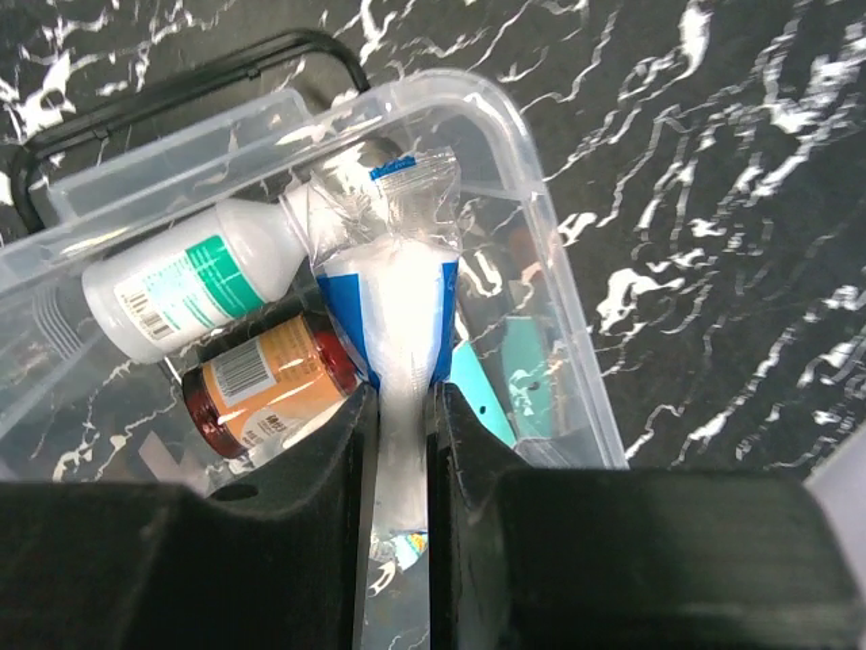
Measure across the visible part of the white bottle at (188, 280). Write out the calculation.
Real span ≈ 8.0 cm
Endpoints: (100, 325), (294, 228)
Apparent span = √((294 − 100)² + (325 − 228)²) = 217 px
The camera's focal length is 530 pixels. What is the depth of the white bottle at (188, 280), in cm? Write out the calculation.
Distance = focal length × real span ÷ apparent span = 530 × 8.0 ÷ 217 = 19.5 cm
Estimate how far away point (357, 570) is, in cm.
8.8
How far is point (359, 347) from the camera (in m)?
0.138
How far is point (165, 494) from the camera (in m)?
0.032
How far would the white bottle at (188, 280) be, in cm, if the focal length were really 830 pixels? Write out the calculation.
Distance = focal length × real span ÷ apparent span = 830 × 8.0 ÷ 217 = 30.6 cm
